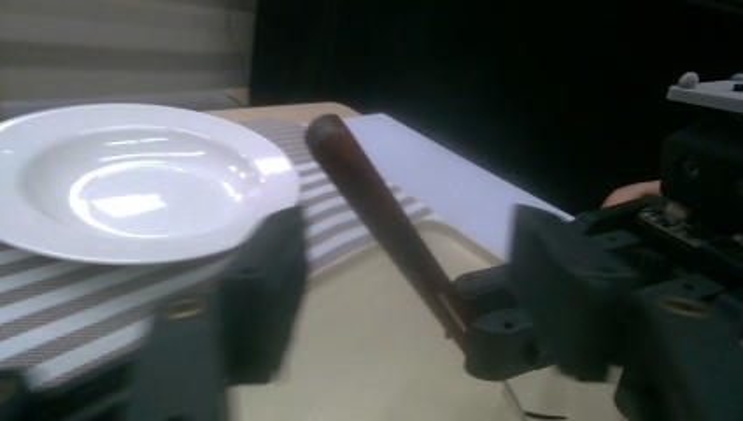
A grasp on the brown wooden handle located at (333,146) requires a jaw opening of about 1 cm.
